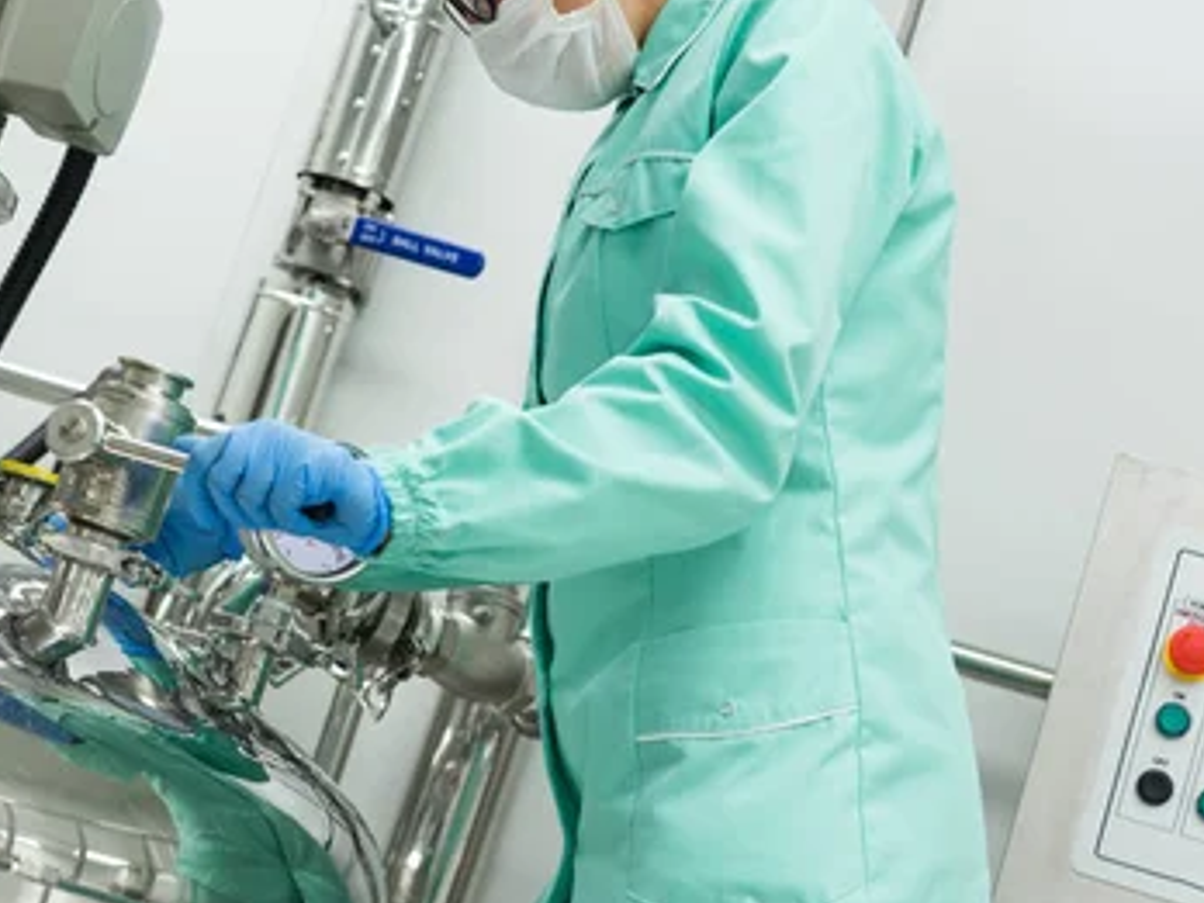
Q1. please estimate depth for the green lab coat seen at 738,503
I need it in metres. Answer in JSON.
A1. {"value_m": 2.278}

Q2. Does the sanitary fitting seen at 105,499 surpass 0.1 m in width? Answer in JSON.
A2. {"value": false}

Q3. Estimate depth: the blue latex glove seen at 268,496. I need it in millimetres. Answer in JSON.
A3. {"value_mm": 2244}

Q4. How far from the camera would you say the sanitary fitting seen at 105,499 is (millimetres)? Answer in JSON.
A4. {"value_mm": 2319}

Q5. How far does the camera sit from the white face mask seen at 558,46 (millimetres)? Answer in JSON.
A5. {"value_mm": 2573}

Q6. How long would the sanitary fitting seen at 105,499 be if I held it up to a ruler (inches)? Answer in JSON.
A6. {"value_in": 8.6}

